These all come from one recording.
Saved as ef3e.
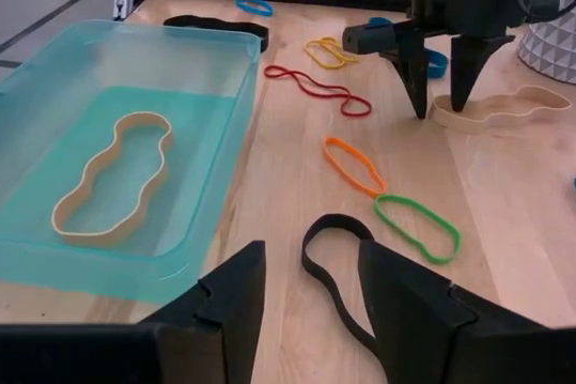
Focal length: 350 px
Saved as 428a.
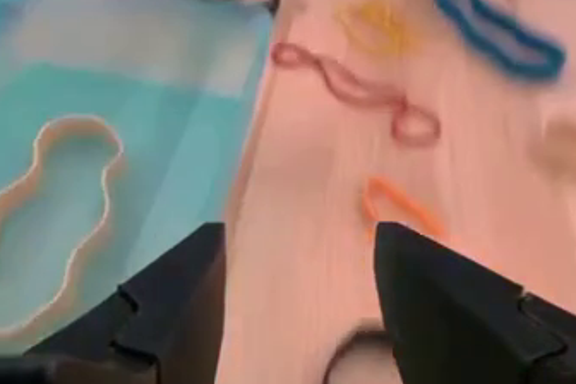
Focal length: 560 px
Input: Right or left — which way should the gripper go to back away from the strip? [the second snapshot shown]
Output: right
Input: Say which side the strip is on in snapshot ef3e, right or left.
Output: left
